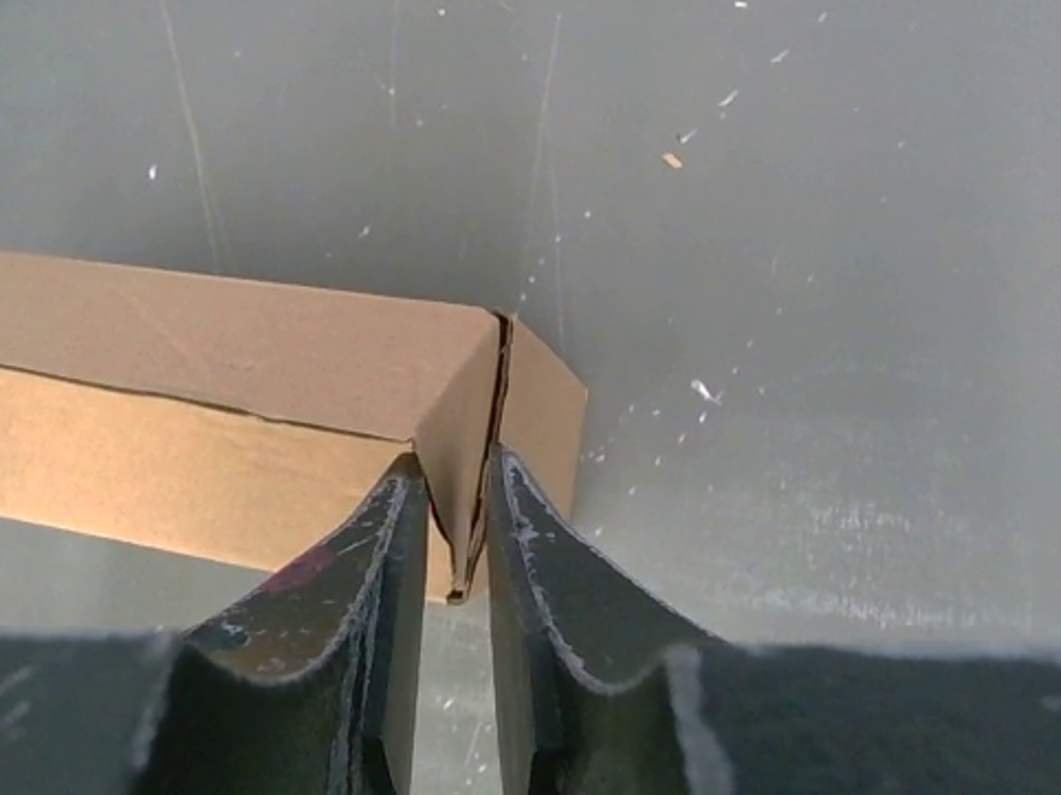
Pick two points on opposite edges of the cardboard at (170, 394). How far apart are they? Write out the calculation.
Physical size ≈ 6.7 cm
Endpoints: (153, 546), (185, 275)
Apparent size = √((185 - 153)² + (546 - 275)²) = 273 px
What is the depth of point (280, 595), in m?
0.086
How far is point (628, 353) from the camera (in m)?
0.354
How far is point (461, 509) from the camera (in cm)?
18.0
